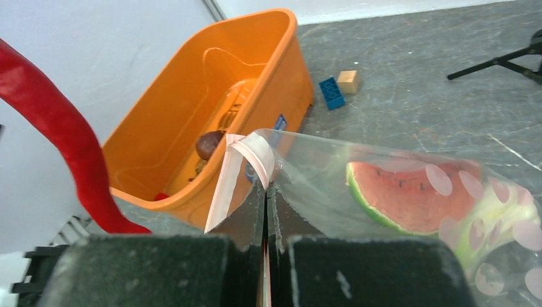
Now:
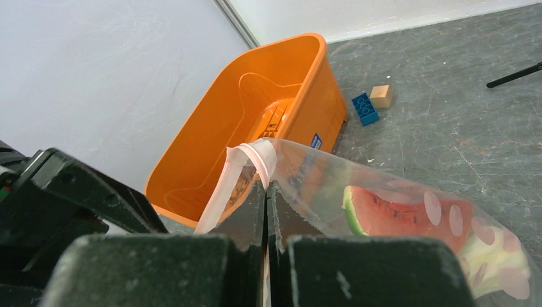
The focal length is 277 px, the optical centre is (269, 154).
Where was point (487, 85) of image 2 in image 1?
[448, 77]
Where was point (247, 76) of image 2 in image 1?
[212, 51]
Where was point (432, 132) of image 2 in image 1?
[394, 119]
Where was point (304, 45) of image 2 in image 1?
[274, 22]
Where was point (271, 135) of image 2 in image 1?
[235, 115]
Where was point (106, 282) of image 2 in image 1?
on the gripper
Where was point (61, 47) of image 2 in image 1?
out of view
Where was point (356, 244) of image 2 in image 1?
on the gripper
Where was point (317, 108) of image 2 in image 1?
[284, 87]
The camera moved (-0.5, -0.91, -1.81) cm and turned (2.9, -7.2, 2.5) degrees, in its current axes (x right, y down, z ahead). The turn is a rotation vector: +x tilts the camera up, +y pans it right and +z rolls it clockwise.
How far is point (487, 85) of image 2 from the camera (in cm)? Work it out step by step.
Same point in image 1: (448, 77)
Lens distortion: small
Corrected for the turn = (448, 77) rotated by (-2.9, 7.2, -2.5) degrees = (495, 76)
Parallax in y = 76 − 85 = -9 px, too small to triangulate
Estimated depth ≈ 41.4 cm
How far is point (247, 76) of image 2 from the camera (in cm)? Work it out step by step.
Same point in image 1: (212, 51)
Lens distortion: small
Corrected for the turn = (212, 51) rotated by (-2.9, 7.2, -2.5) degrees = (244, 70)
Parallax in y = 70 − 76 = -6 px, too small to triangulate
Estimated depth ≈ 62.9 cm
